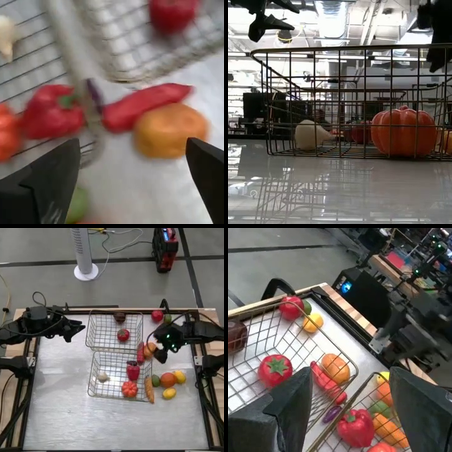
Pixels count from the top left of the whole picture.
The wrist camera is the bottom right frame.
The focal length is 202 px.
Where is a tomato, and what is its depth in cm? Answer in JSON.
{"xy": [274, 367], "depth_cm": 39.7}
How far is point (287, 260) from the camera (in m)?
2.792
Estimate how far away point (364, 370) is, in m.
0.647
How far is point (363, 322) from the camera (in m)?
0.849
